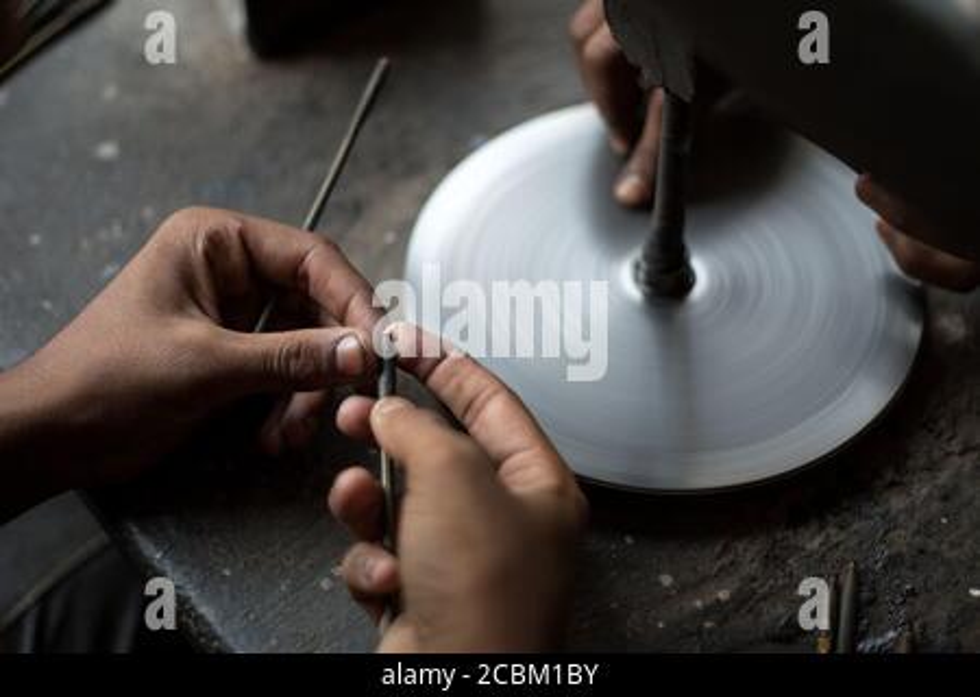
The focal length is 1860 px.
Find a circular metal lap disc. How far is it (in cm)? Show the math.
Pixel: (700, 351)
Endpoints: (417, 229), (904, 377)
Size in pixels = sqrt((904 - 417)^2 + (377 - 229)^2) = 509 px
Real size ≈ 23.2 cm
Depth = focal length * real size / size in pixels = 1860 * 23.2 / 509 = 84.8 cm
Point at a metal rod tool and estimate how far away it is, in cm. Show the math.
Pixel: (388, 471)
Endpoints: (386, 632), (388, 334)
Size in pixels = sqrt((388 - 386)^2 + (632 - 334)^2) = 298 px
Real size ≈ 12.3 cm
Depth = focal length * real size / size in pixels = 1860 * 12.3 / 298 = 76.8 cm
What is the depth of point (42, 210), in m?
0.927
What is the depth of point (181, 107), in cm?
97.5
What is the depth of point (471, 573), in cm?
67.8
